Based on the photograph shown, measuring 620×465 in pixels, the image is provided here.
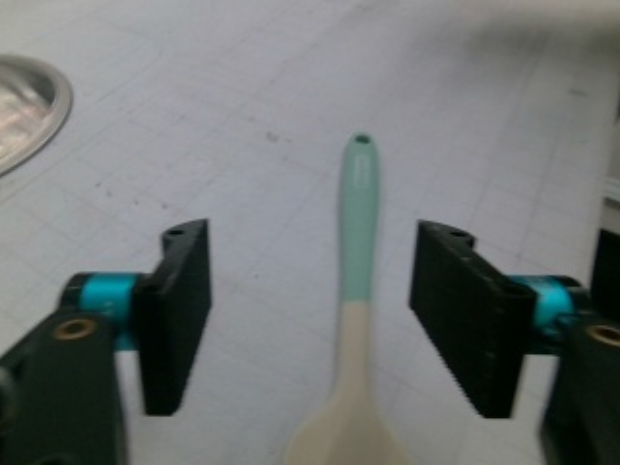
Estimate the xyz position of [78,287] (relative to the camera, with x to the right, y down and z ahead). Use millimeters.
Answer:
(-41, 10, 71)

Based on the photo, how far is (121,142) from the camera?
226mm

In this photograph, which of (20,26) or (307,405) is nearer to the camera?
(307,405)

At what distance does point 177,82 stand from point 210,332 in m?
0.182

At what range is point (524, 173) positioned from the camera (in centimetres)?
23.0

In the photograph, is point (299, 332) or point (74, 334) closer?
point (74, 334)

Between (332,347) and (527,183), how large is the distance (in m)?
0.140

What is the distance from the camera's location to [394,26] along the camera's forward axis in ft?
1.095

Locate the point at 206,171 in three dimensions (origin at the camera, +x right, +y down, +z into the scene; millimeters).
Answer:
(-54, -32, 215)

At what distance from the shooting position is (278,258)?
0.183 metres

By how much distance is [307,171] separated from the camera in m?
0.220

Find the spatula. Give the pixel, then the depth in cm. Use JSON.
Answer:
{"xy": [357, 241], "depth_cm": 19.1}

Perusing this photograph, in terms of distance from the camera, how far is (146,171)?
0.696ft

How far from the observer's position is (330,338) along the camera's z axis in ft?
0.529

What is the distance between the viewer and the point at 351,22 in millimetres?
336

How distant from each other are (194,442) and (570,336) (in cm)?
11.4

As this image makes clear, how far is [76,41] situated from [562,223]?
0.335m

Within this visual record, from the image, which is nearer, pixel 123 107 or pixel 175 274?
pixel 175 274
